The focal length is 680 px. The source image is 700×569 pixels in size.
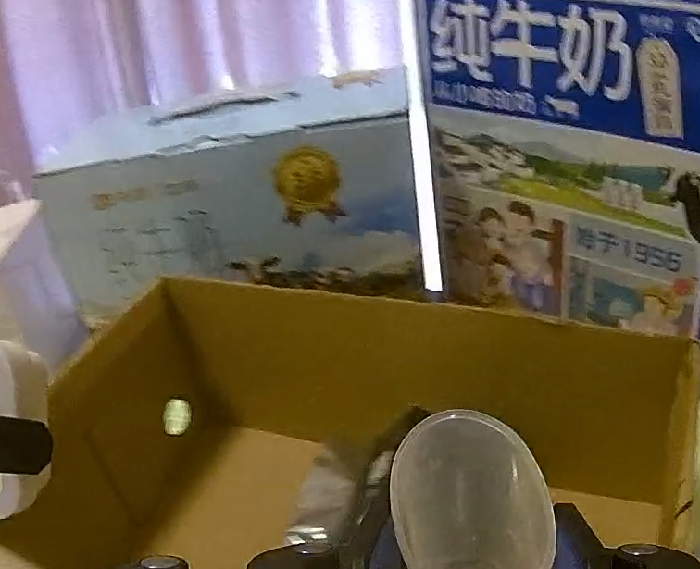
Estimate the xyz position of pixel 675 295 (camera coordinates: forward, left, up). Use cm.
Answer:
(41.6, -21.0, -0.5)

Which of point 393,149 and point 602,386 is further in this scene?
point 393,149

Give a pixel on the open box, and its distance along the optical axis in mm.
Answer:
(437, 377), 390 mm

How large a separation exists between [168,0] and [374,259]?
110.3cm

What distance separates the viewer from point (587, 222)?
0.440 m

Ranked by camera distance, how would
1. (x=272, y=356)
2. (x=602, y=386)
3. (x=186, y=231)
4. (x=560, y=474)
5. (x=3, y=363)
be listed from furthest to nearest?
(x=186, y=231) → (x=272, y=356) → (x=560, y=474) → (x=602, y=386) → (x=3, y=363)

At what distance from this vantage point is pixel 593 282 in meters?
0.458

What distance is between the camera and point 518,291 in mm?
511

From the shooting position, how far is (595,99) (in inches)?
15.45

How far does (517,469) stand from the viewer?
0.131 meters

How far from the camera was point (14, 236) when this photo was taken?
21.98 inches

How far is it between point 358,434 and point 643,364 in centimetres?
19.6

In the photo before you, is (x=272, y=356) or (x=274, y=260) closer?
(x=272, y=356)

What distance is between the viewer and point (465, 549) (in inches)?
5.26

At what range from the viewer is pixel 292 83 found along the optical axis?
521 millimetres

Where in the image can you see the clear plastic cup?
[469,547]

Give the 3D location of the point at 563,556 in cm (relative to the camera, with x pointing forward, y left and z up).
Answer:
(10.8, -3.6, -4.7)

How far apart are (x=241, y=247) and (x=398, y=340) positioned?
15.3 centimetres

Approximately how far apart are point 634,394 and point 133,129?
1.293 ft
